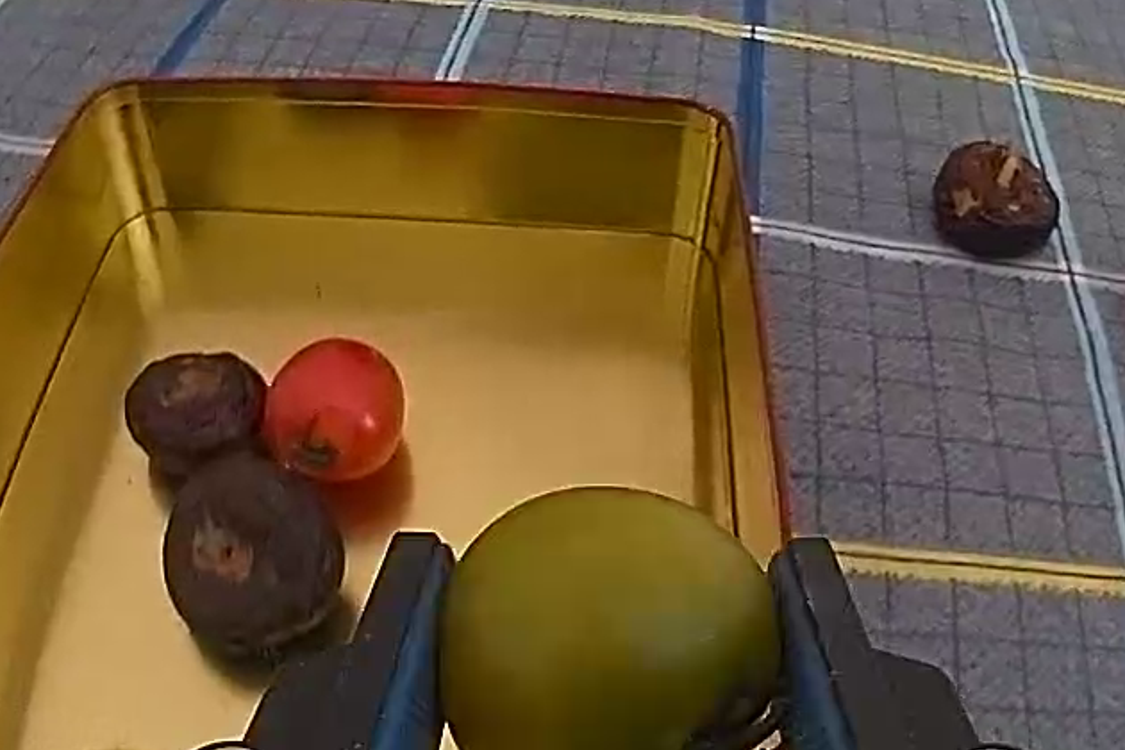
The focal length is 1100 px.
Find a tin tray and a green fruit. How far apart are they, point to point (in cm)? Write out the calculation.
Tin tray: at (545, 258), depth ≈ 30.6 cm
Green fruit: at (604, 620), depth ≈ 9.9 cm
Offset across the image ≈ 4.1 cm
Depth offset = 30.6 - 9.9 = 20.7 cm
Straight-line distance = √(offset across the image² + depth offset²) = √(4.1² + 20.7²) = 21.1 cm
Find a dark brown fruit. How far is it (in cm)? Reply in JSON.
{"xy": [247, 533], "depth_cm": 20.8}
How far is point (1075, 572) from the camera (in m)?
0.243
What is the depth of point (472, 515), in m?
0.246
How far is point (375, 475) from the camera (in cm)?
25.2
